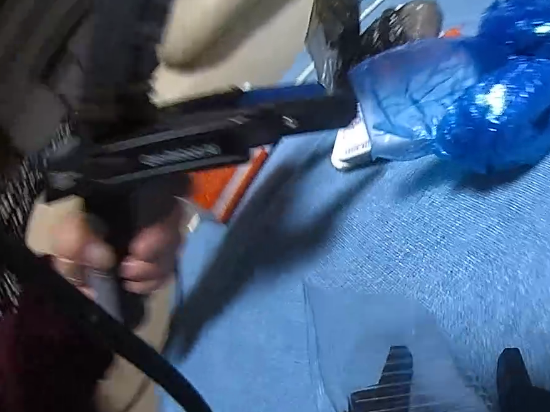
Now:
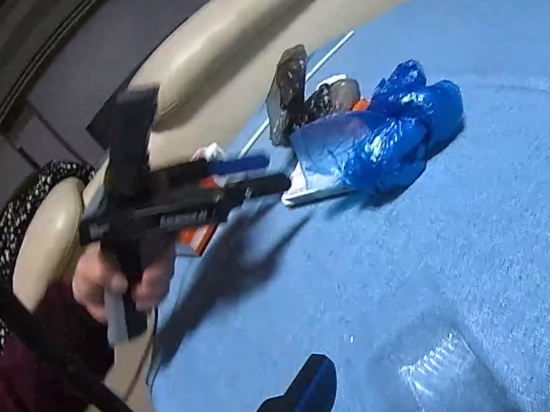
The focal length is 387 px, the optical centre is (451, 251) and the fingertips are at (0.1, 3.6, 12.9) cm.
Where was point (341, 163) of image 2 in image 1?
[431, 121]
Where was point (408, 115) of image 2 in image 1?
[546, 55]
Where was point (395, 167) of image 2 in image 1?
[525, 135]
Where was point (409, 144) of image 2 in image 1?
[547, 102]
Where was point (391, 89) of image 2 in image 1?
[518, 12]
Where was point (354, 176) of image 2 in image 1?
[455, 143]
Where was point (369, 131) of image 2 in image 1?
[483, 73]
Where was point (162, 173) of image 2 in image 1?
[173, 108]
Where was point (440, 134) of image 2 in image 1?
out of view
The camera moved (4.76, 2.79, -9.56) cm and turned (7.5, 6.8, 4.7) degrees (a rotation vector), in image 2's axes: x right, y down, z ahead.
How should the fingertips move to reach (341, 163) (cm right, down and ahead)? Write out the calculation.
Match in image 1: (431, 121)
Lens distortion: too large to triangulate
Depth by eye ≈ 26.3 cm
Right of the camera ≈ -7.9 cm
Down from the camera ≈ -6.2 cm
Offset = (right, down, depth) − fingertips = (-7.9, -6.2, 26.3) − (0.1, 3.6, 12.9) = (-8.0, -9.8, 13.4) cm
Would closing now pinch that exact spot? no
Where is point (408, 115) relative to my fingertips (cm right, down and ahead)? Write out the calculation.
Match in image 1: (546, 55)
Lens distortion: too large to triangulate
Depth by eye ≈ 25.9 cm
Right of the camera ≈ -3.0 cm
Down from the camera ≈ -9.5 cm
Offset = (right, down, depth) − fingertips = (-3.0, -9.5, 25.9) − (0.1, 3.6, 12.9) = (-3.1, -13.1, 13.0) cm
Would closing now pinch that exact spot? no
